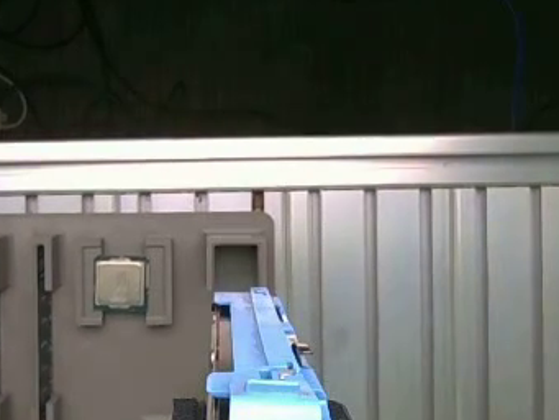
**Along the viewing direction, how far away is the ribbed metal table @ 520,335, in cm? No need to be exact. Tell me briefly.**
Maybe 49 cm.

**Report the point-to-point distance between point 366,61 and point 256,77. Answer in cm. No need to be exact. Tell me briefly.**
Roughly 23 cm.

**What's the distance to point 140,169 from the camera position, in cm? No need to be exact. Answer in a sentence.**
I'd estimate 45 cm.

**The grey parts tray @ 122,335 is how far from the camera, in cm? No need to be exact. Tell me briefly.**
About 44 cm from the camera.

